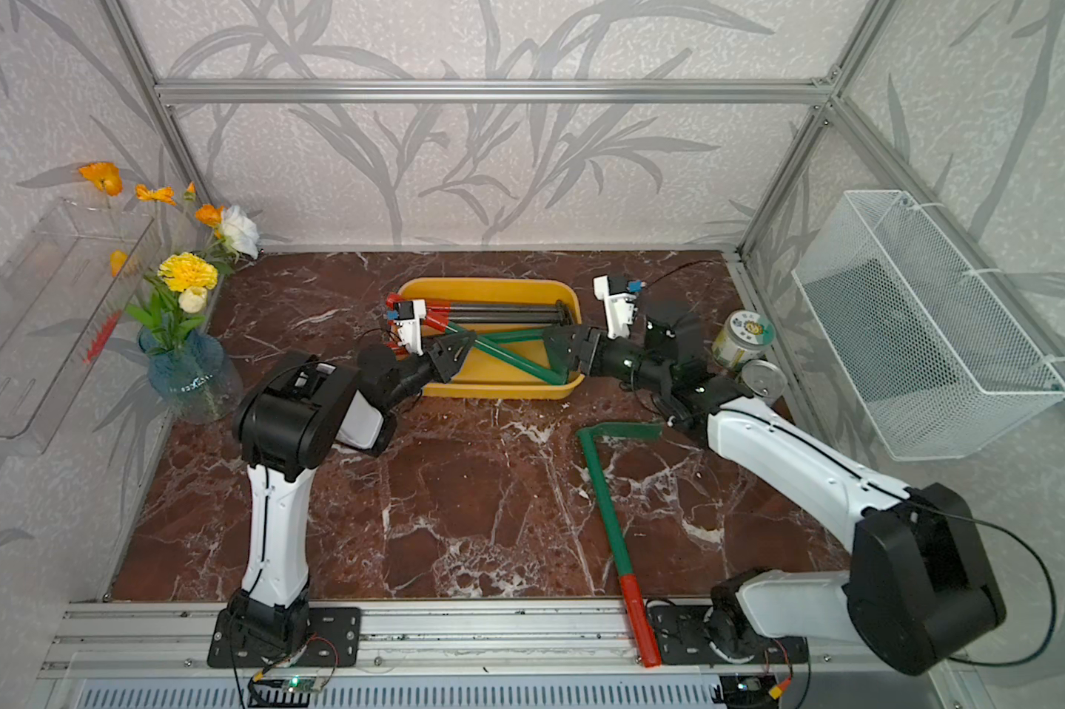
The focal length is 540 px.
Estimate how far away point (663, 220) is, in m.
1.234
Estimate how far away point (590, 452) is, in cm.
90.6
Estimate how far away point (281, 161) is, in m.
1.099
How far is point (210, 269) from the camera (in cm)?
79.1
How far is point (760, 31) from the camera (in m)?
0.907
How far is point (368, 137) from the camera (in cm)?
106.2
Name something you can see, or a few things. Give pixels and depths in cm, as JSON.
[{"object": "white wire mesh basket", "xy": [958, 385], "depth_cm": 60.7}, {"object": "aluminium frame profile", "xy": [172, 92], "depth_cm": 95.0}, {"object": "artificial flower bouquet", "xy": [189, 270], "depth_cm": 77.2}, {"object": "blue glass flower vase", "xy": [192, 377], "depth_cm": 88.4}]
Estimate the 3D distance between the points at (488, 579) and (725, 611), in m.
0.317
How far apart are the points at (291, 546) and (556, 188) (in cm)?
84.5
